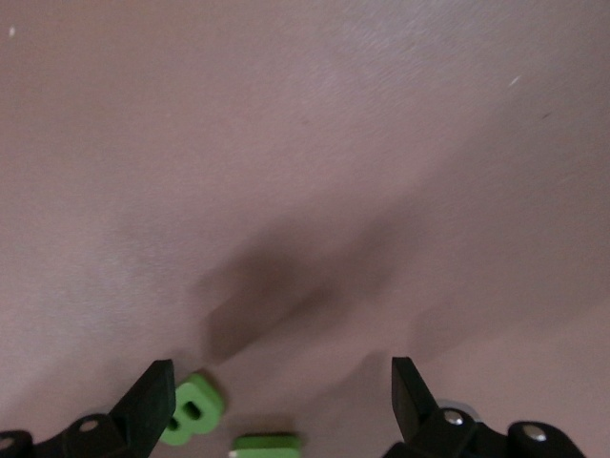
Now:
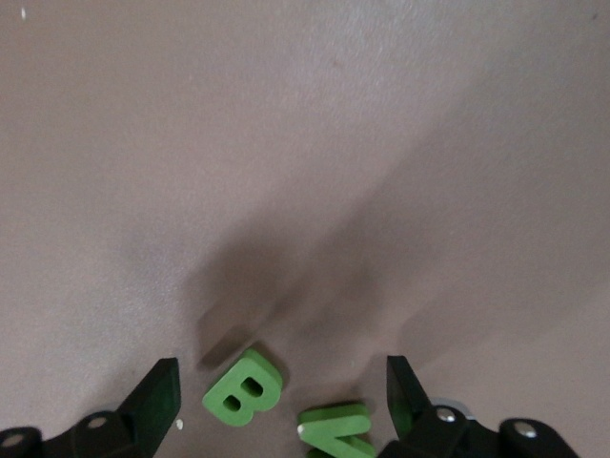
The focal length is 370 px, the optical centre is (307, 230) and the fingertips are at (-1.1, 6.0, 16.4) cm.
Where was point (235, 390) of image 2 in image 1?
[177, 412]
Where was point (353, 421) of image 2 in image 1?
[283, 452]
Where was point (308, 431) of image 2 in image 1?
[240, 457]
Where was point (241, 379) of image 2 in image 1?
[182, 402]
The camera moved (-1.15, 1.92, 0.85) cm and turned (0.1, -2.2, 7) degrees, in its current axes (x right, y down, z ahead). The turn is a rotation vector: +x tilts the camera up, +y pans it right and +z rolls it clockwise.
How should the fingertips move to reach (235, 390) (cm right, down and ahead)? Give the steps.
Match in image 1: (177, 412)
Lens distortion: small
With the camera's turn undone = (177, 412) rotated by (-0.1, 2.2, -7) degrees = (215, 424)
Disparity in y = 424 − 390 = 34 px
Pixels from centre = 424 − 230 = 194 px
Depth = (focal length × move down − pixels from centre × move ahead) / disparity = (370 × 1.92 − 194 × 0.85) / 34 = (710.4 − 164.9) / 34 = 545.5 / 34 = 16.0 cm
Right of the camera = (x − centre x) × depth / focal length = (235 − 307) × 16.0 / 370 = -3.1 cm
Down from the camera = (y − centre y) × depth / focal length = (390 − 230) × 16.0 / 370 = 6.9 cm
From the fingertips = (right, down, depth) − fingertips = (-3.1, 6.9, 16.0) − (-1.1, 6.0, 16.4) = (-2.0, 0.9, -0.4) cm
Would the fingertips close on that exact spot? maybe
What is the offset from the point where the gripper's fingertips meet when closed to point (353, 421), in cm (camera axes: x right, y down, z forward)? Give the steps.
Match in image 1: (283, 452)
Lens distortion: small
With the camera's turn undone = (283, 452) rotated by (-0.1, 2.2, -7) degrees = (324, 453)
Disparity in y = 453 − 421 = 32 px
Pixels from centre = 453 − 230 = 223 px
Depth = (focal length × move down − pixels from centre × move ahead) / disparity = (370 × 1.92 − 223 × 0.85) / 32 = (710.4 − 189.55) / 32 = 520.85 / 32 = 16.3 cm
Right of the camera = (x − centre x) × depth / focal length = (353 − 307) × 16.3 / 370 = 2.0 cm
Down from the camera = (y − centre y) × depth / focal length = (421 − 230) × 16.3 / 370 = 8.4 cm
From the fingertips = (right, down, depth) − fingertips = (2.0, 8.4, 16.3) − (-1.1, 6.0, 16.4) = (3.1, 2.4, -0.1) cm
Would the fingertips close on that exact spot? no
